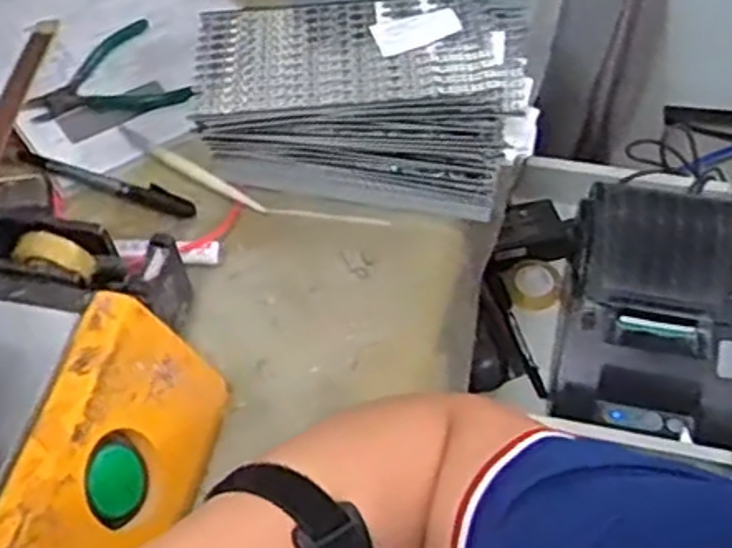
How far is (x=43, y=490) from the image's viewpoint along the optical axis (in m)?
0.42

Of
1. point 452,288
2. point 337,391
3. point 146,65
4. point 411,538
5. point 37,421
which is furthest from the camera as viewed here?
point 146,65

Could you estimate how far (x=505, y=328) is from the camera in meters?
0.80

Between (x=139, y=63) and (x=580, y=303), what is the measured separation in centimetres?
39.7

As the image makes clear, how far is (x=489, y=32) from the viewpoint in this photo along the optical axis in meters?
0.63

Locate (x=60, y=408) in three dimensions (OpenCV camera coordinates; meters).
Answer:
(-0.147, 0.064, 0.444)

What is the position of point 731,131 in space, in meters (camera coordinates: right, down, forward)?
(0.679, -0.265, 1.727)

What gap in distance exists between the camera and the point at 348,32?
63.8 centimetres

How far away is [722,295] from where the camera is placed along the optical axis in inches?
27.64

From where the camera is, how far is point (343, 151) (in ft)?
2.00

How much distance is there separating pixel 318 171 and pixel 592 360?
0.26 metres

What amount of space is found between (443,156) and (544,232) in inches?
10.49

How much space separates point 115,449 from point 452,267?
0.808 feet

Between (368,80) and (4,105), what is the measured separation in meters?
0.29

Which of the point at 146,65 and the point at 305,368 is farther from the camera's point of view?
the point at 146,65

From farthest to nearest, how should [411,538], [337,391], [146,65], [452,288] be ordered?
[146,65]
[452,288]
[337,391]
[411,538]

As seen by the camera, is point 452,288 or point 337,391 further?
point 452,288

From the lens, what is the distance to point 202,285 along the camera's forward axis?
59.0cm

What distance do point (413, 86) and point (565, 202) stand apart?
0.33 metres

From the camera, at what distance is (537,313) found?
2.677ft

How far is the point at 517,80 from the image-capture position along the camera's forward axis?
1.997ft

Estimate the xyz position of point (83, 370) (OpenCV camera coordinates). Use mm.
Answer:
(-140, 48, 459)

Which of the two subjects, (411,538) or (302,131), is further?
(302,131)
